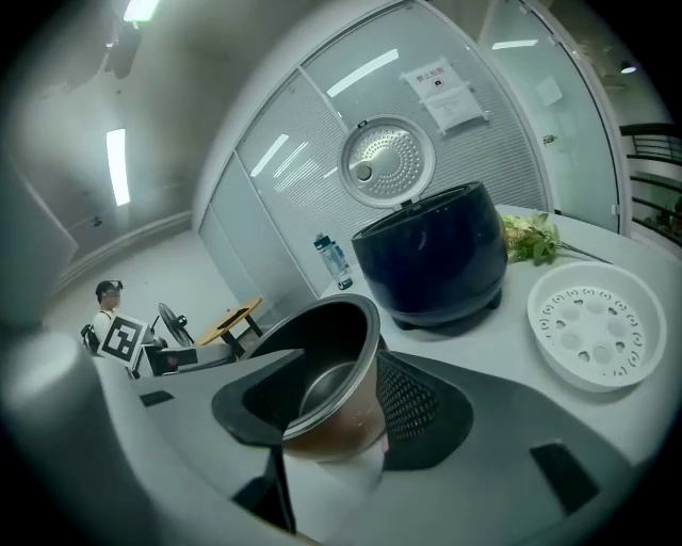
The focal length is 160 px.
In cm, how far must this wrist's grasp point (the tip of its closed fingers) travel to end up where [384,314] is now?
31.6

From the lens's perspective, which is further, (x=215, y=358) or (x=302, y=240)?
(x=302, y=240)

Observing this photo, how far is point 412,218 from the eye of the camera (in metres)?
0.183

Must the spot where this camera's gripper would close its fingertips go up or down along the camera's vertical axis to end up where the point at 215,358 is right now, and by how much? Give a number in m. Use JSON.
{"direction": "down", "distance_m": 0.062}

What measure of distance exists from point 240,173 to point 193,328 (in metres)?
2.594

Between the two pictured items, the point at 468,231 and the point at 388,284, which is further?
the point at 388,284

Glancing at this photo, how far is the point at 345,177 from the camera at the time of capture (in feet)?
1.397

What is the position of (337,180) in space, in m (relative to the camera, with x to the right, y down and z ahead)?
(-0.001, -0.685, 1.098)

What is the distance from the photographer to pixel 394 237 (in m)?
0.205

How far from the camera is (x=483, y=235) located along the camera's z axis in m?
0.165

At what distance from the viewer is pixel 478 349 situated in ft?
0.595

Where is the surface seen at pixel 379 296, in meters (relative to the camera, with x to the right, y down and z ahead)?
(0.077, 0.045, 0.283)

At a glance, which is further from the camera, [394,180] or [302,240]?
[302,240]

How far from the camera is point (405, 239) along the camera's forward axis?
197mm

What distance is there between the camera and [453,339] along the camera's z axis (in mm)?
224

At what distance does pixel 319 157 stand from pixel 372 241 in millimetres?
1180

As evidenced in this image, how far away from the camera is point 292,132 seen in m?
1.027

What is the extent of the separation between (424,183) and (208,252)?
3471 millimetres

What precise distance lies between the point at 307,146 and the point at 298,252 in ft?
3.136

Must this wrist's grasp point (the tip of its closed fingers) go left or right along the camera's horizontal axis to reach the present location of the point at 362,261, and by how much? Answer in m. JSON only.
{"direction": "right", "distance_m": 0.053}

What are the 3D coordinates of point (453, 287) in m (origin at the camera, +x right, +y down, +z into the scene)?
(0.159, 0.020, 0.190)

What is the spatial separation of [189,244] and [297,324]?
3.496 m

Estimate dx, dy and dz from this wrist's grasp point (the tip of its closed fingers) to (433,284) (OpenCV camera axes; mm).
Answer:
(138, -37, 93)

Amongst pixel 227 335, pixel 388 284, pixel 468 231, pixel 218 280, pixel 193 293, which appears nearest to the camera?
pixel 468 231

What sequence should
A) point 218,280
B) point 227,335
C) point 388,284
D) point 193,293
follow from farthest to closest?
1. point 218,280
2. point 193,293
3. point 227,335
4. point 388,284

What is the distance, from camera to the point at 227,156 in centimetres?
137.1

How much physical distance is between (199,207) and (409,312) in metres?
3.188
